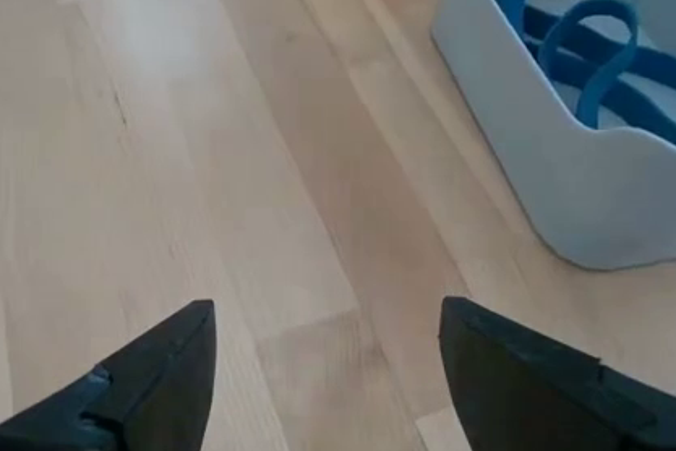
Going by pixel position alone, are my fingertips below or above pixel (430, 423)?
The fingertips appear above pixel (430, 423) in the shot.
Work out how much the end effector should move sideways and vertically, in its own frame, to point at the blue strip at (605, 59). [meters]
Move the gripper 0.167 m right and 0.047 m up.
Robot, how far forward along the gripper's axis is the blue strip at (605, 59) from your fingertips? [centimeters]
Approximately 20.0 cm.
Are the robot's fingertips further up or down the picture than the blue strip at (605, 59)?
The robot's fingertips are further down in the picture.
